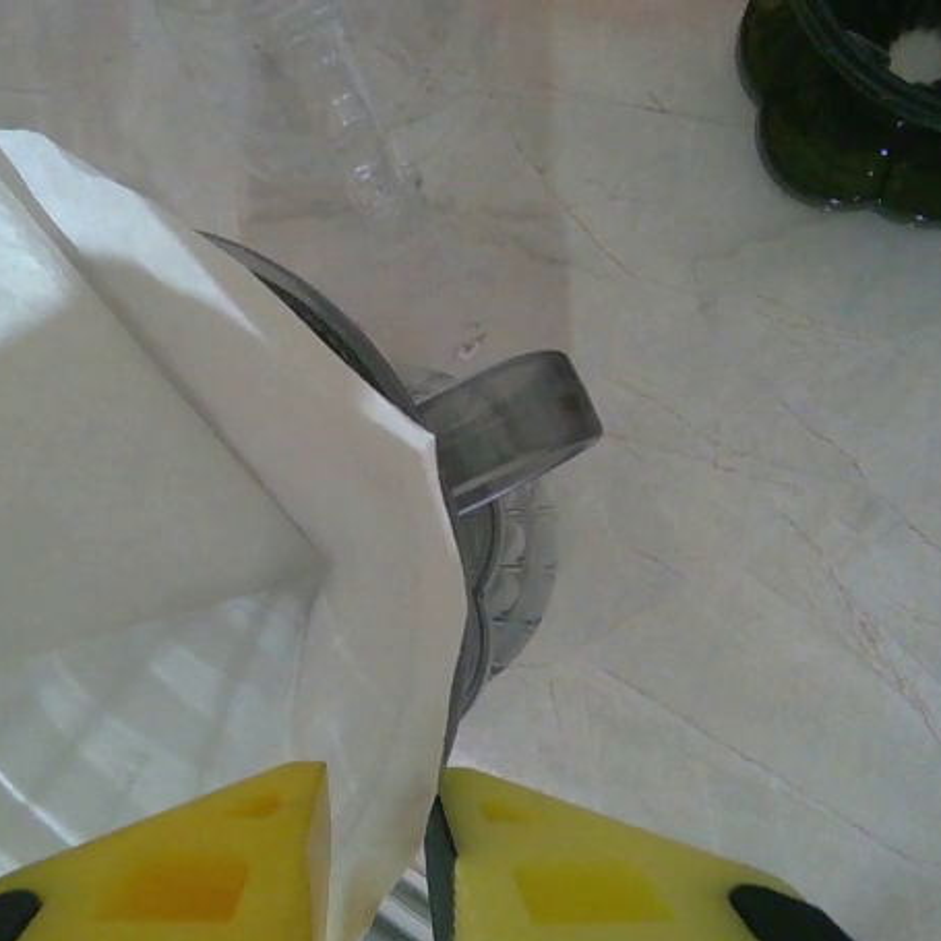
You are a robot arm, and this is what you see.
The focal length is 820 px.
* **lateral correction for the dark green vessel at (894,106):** Right.
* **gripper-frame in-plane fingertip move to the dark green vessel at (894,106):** 10.3 centimeters right, then 7.2 centimeters up.
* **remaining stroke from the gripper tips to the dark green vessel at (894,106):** 11.1 centimeters.
